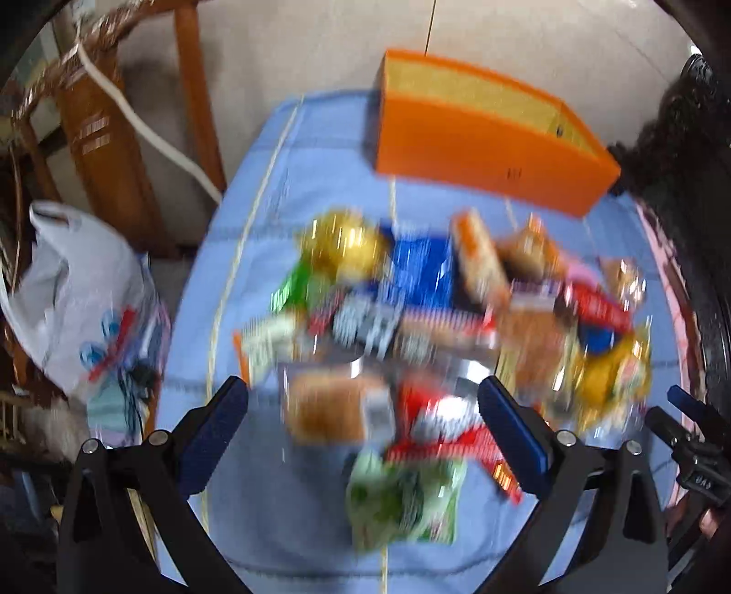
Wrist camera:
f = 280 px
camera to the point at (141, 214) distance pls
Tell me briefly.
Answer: 39.9 cm or so.
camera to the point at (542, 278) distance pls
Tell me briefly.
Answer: 20.4 cm or so.
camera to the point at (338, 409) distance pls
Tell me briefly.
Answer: 17.5 cm or so.
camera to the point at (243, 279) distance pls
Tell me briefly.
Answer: 25.1 cm or so.
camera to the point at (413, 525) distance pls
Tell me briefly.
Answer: 15.0 cm or so.
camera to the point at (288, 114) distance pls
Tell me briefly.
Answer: 37.5 cm or so.
